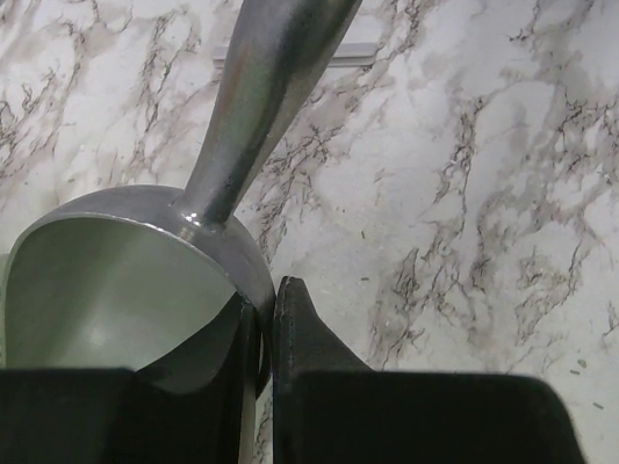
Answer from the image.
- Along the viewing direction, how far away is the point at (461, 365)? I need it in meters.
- 0.335 m
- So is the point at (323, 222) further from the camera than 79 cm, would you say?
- no
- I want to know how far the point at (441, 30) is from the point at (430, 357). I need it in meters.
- 0.283 m
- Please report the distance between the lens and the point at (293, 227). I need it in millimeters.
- 376 mm
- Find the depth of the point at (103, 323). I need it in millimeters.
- 158 mm
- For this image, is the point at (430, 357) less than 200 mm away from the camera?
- no
